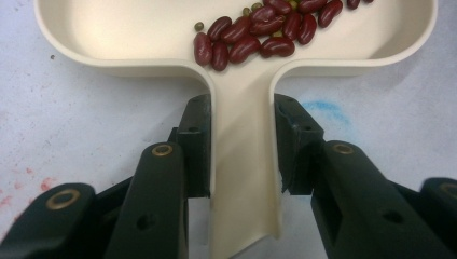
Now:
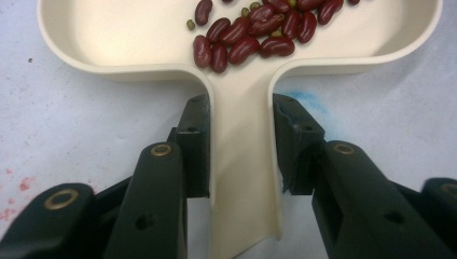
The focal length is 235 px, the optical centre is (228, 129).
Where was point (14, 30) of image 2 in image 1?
[17, 23]
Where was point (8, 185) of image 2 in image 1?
[7, 181]
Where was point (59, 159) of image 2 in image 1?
[62, 156]
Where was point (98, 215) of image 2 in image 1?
on the gripper
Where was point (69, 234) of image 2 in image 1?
on the gripper
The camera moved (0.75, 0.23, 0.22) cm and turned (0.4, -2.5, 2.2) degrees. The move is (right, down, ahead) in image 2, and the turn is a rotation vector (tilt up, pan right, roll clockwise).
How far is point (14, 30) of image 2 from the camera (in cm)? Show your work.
In image 1: (17, 23)
Lens distortion: small
With the camera's turn undone = (17, 23) rotated by (-0.4, 2.5, -2.2) degrees = (32, 36)
Parallax in x = 32 - 14 = 18 px
Pixels from centre = 32 - 228 = -196 px
Depth = (focal length · move right - pixels from centre · move ahead) / parallax = (235 · 0.75 - (-196) · 0.22) / 18 = (176.25 - (-43.12)) / 18 = 219.37 / 18 = 12.2 cm
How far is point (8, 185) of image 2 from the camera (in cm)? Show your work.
In image 1: (7, 181)
Lens distortion: small
With the camera's turn undone = (7, 181) rotated by (-0.4, 2.5, -2.2) degrees = (27, 189)
Parallax in x = 27 - 8 = 19 px
Pixels from centre = 27 - 228 = -201 px
Depth = (focal length · move right - pixels from centre · move ahead) / parallax = (235 · 0.75 - (-201) · 0.22) / 19 = (176.25 - (-44.22)) / 19 = 220.47 / 19 = 11.6 cm
